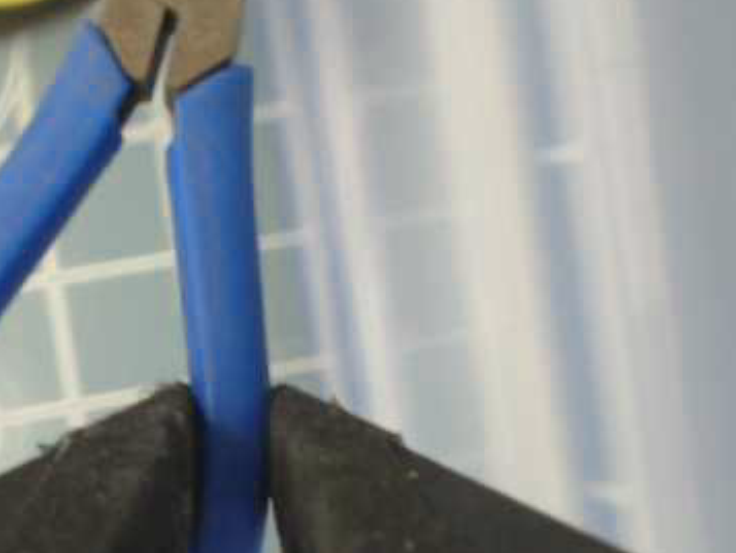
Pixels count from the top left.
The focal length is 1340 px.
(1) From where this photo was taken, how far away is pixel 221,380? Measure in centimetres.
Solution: roughly 13.8 centimetres
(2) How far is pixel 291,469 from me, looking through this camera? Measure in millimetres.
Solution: roughly 127 millimetres
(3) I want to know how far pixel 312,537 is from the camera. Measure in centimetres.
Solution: roughly 11.6 centimetres
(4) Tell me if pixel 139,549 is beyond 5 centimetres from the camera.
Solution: yes
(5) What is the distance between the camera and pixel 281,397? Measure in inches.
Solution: roughly 5.6 inches
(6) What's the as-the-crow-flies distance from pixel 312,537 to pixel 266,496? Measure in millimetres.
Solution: roughly 29 millimetres
